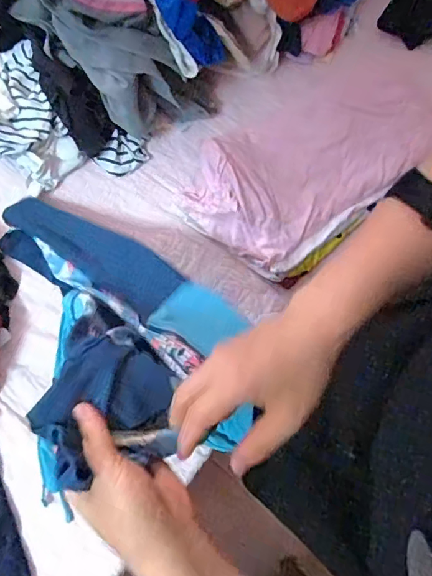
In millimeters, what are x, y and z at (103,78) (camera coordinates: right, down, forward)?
(-158, -296, 608)

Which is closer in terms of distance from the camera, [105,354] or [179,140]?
[105,354]

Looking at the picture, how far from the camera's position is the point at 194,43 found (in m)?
0.64

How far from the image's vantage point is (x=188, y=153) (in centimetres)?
74.3

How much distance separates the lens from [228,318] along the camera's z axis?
1.578ft

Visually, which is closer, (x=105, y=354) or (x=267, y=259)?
(x=105, y=354)

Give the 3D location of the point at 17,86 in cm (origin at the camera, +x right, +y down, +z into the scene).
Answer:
(-31.3, -31.8, 66.7)

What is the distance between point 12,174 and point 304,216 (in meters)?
0.45

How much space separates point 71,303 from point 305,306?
0.30 meters

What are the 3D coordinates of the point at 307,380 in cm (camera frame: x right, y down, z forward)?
(5.7, 5.7, 32.9)

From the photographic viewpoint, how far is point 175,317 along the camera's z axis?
0.48 m

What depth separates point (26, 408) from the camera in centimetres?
63.2

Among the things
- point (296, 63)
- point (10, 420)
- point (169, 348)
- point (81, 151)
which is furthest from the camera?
point (296, 63)

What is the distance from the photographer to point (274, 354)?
0.32 metres

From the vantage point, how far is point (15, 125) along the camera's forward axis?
650 mm

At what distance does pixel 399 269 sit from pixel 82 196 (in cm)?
50.7

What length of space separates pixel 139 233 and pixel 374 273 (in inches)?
17.41

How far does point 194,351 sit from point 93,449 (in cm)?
14.8

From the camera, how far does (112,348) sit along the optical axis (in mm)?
373

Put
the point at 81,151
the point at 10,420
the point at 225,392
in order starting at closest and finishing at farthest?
the point at 225,392 < the point at 10,420 < the point at 81,151

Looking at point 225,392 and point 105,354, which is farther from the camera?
point 105,354

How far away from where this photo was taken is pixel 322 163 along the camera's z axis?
734mm

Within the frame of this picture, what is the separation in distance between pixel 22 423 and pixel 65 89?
48.0 cm
